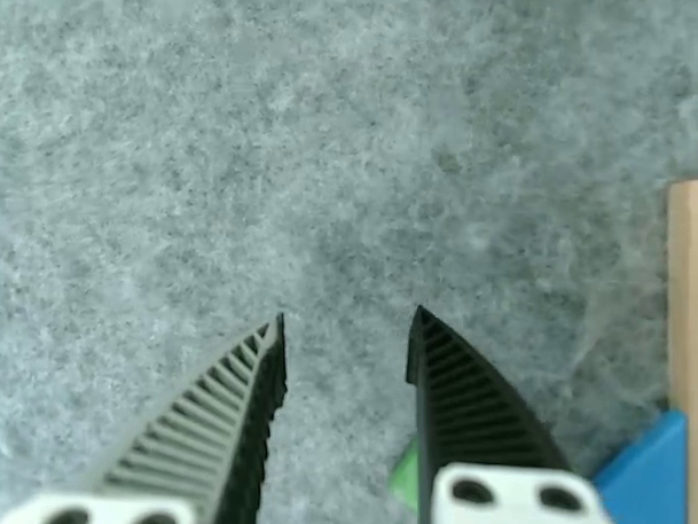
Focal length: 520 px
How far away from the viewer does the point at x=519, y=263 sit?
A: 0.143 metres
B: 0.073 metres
A
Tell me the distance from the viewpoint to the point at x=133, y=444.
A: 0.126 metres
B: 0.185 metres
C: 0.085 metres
C
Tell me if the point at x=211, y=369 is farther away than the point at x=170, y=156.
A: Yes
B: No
B
